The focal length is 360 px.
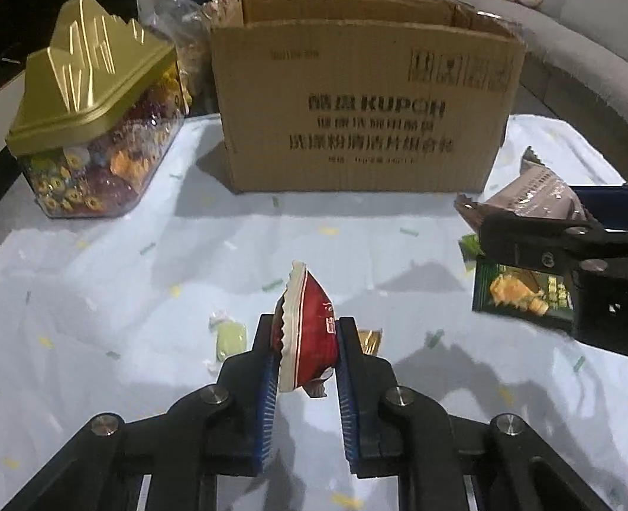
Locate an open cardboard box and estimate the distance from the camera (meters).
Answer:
(363, 99), 0.242 meters

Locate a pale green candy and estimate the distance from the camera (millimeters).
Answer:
[229, 341], 208 millimeters

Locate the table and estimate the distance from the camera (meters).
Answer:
(74,276), 0.248 meters

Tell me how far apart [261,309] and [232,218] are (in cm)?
9.4

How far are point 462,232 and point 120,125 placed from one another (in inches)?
11.96

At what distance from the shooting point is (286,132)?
265 mm

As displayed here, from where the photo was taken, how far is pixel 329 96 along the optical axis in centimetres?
24.0

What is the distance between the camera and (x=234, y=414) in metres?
0.07

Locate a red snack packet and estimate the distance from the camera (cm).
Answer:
[305, 335], 9.5 cm

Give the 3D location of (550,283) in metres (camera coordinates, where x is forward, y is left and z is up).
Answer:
(0.228, -0.174, -0.023)

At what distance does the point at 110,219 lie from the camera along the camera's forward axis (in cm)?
29.2

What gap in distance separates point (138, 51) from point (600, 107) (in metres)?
1.16

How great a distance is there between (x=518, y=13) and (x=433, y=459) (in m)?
1.94

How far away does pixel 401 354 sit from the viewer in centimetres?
21.0

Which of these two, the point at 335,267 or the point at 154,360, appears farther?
the point at 335,267

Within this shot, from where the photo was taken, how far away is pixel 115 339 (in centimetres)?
21.3

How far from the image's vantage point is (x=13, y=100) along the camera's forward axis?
0.91 metres

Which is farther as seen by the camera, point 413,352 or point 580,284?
point 413,352

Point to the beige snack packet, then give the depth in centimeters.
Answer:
(534, 193), 12.7 centimeters

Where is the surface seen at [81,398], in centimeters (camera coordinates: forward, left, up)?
(18.2, 14.5, -9.2)

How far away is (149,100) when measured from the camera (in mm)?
311

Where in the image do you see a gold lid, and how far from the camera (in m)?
(92, 116), 0.227 m

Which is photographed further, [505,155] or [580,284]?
[505,155]
